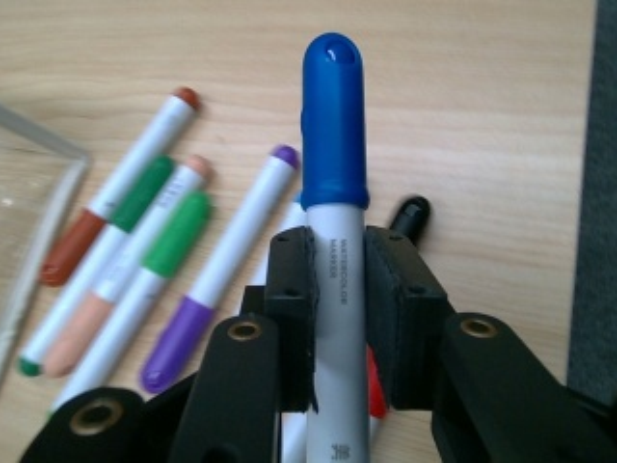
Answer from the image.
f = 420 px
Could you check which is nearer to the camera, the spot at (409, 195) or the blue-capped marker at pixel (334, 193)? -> the blue-capped marker at pixel (334, 193)
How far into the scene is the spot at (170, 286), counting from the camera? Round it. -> 22 centimetres
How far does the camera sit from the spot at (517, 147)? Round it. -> 20 centimetres
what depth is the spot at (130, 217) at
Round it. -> 22 centimetres
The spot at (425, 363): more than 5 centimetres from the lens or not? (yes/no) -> yes
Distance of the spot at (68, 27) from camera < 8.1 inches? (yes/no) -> no
